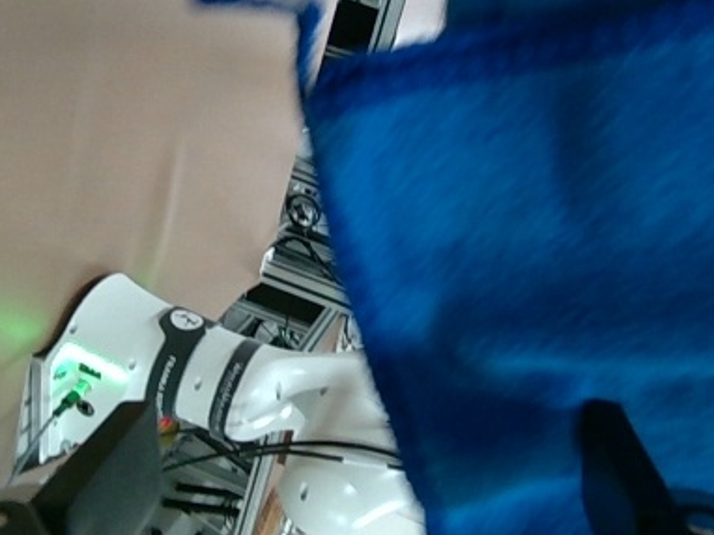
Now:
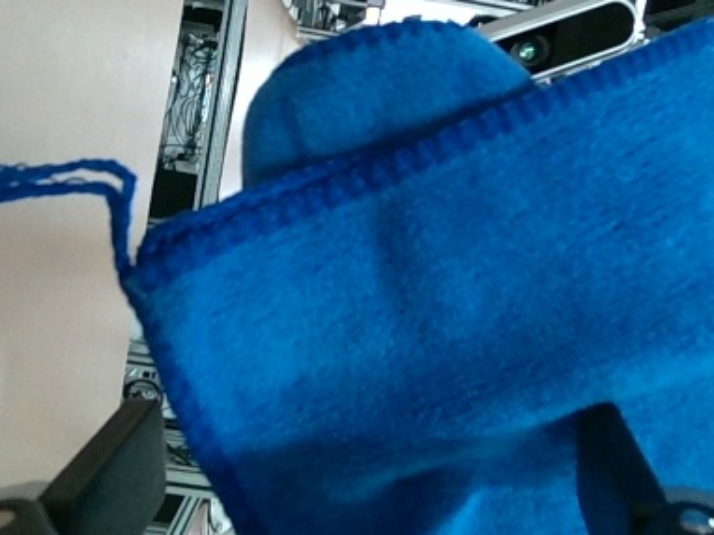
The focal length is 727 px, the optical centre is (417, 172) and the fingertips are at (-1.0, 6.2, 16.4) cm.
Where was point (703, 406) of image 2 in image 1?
out of view
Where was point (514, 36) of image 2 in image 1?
out of view
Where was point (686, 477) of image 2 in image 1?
out of view
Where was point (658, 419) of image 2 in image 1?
out of view
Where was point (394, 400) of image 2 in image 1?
[548, 290]
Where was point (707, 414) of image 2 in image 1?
out of view
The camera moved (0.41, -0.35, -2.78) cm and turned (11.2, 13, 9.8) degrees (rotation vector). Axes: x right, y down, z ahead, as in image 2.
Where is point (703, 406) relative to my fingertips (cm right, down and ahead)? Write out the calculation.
Same point in image 1: out of view, so can't triangulate
Depth ≈ 14.5 cm
Right of the camera = (x - centre x) * depth / focal length = (703 - 417) * 14.5 / 727 = 5.7 cm
Down from the camera = (y - centre y) * depth / focal length = (406 - 172) * 14.5 / 727 = 4.7 cm
Offset = (right, down, depth) - fingertips = (5.7, 4.7, 14.5) - (-1.0, 6.2, 16.4) = (6.7, -1.5, -1.9) cm
Would closing now pinch that exact spot? no
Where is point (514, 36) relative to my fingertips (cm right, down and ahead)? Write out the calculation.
Same point in image 1: out of view, so can't triangulate
Depth ≈ 29.6 cm
Right of the camera = (x - centre x) * depth / focal length = (514 - 417) * 29.6 / 727 = 3.9 cm
Down from the camera = (y - centre y) * depth / focal length = (36 - 172) * 29.6 / 727 = -5.5 cm
Offset = (right, down, depth) - fingertips = (3.9, -5.5, 29.6) - (-1.0, 6.2, 16.4) = (4.9, -11.7, 13.2) cm
Would closing now pinch that exact spot? no
